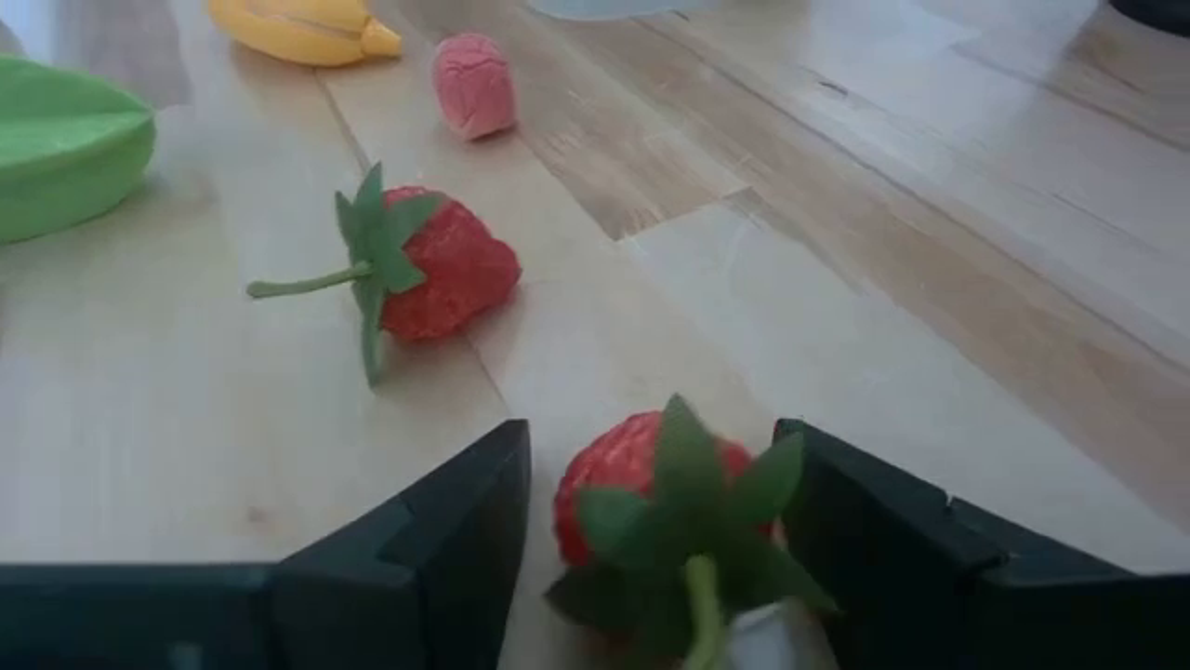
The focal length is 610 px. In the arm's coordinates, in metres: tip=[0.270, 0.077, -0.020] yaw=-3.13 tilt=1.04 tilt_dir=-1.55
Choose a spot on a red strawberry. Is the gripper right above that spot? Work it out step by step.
Red strawberry: pixel (651, 492)
Spot straight below the gripper: (655, 458)
Offset right in the image ~ -0.003 m
Offset up in the image ~ -0.020 m
Image right, in the arm's axes = (cos(yaw), sin(yaw)) = (cos(-3.13), sin(-3.13)) = (-1.000, -0.012)
Image up, in the arm's axes = (-sin(yaw), cos(yaw)) = (0.012, -1.000)
Move = offset right * image right + offset up * image up = -0.003 * (-1.000, -0.012) + (-0.020) * (0.012, -1.000) = (0.003, 0.020) m
Goal = tip + move = (0.270, 0.077) + (0.003, 0.020) = (0.273, 0.097) m
Length of the move = sqrt(0.003**2 + 0.020**2) = 0.02022 m
Lined up (within 0.02 m)? 0.02022 >= 0.02, so no
